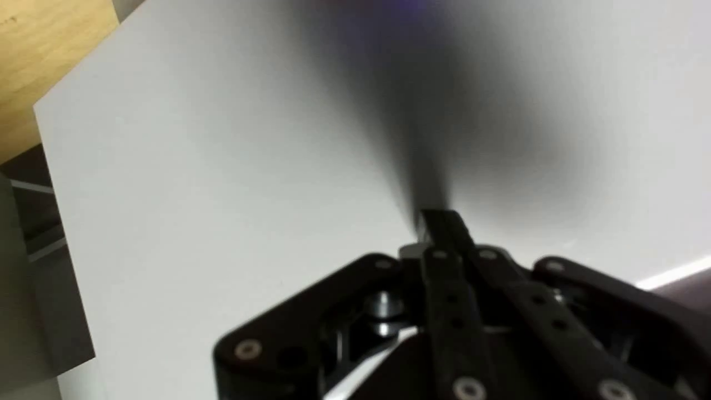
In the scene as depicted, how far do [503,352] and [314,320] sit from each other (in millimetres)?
44

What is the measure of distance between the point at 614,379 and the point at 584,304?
0.133 feet

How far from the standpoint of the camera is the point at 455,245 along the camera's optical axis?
0.465ft

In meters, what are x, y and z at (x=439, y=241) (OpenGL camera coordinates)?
(0.028, -0.013, -0.139)

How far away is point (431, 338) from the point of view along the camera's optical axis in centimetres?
8.7

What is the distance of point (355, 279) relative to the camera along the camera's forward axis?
0.376ft

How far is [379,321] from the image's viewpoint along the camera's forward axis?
4.85 inches

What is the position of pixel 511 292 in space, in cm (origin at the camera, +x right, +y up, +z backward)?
(3.8, -2.3, -10.2)

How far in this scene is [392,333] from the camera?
12.7 centimetres

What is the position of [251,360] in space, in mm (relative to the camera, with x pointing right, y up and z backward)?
(-22, -33, -86)

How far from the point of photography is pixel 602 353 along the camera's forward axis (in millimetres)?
79

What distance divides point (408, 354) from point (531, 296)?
0.114ft

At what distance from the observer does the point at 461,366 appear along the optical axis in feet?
0.249

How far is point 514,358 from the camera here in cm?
8.9

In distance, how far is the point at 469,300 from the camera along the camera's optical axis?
100 millimetres
